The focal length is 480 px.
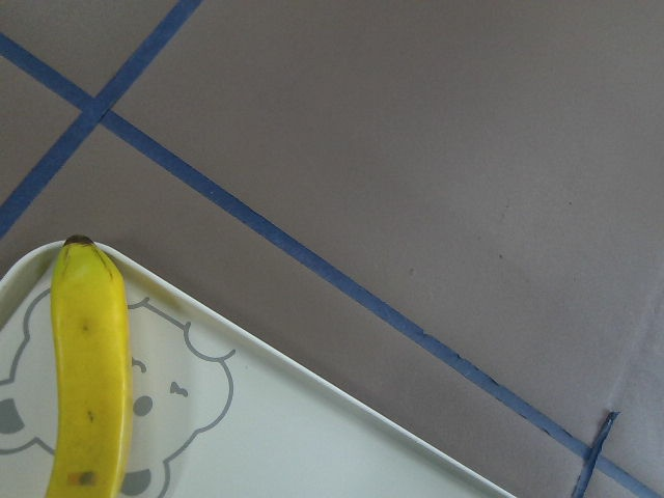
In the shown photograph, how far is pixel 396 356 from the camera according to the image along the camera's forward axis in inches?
12.07

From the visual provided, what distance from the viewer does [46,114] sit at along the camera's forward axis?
253 mm

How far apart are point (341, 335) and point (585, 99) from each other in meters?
0.275

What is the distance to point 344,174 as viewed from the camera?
1.007ft

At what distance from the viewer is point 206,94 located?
0.282m

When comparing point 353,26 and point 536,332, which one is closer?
point 353,26

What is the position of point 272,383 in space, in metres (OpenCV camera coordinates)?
(-0.035, 0.076, 0.277)

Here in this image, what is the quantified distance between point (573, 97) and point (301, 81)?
0.222 metres

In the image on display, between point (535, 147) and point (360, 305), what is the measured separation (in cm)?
18.4

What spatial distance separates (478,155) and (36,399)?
306 mm

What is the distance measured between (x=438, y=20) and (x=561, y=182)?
15.1 cm

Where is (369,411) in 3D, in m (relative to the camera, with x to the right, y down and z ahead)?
(0.022, 0.095, 0.289)

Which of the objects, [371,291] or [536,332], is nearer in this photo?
[371,291]

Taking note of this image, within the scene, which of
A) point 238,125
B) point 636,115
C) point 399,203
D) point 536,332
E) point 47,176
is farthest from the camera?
point 636,115

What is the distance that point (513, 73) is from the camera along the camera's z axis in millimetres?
360

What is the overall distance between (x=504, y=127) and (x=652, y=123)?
15.4 centimetres

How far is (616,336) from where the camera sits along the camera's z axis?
36.9 centimetres

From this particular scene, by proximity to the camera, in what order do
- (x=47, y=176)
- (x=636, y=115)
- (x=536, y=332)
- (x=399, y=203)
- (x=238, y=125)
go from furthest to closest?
(x=636, y=115)
(x=536, y=332)
(x=399, y=203)
(x=238, y=125)
(x=47, y=176)

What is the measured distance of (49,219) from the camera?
249 millimetres

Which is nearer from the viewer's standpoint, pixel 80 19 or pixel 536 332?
pixel 80 19

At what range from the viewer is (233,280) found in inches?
10.91

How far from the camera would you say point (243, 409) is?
0.271 m

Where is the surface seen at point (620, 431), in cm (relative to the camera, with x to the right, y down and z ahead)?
(21.7, 13.5, 36.2)
